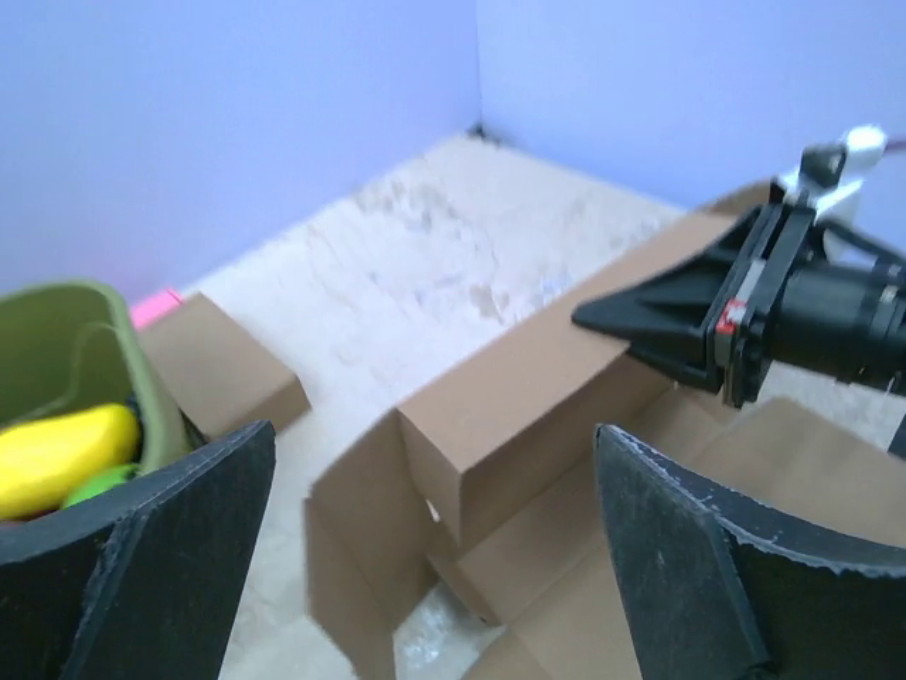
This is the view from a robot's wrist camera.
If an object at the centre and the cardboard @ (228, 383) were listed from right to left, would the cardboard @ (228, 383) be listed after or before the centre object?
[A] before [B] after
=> B
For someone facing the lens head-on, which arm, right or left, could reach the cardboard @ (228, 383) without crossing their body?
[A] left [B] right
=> B
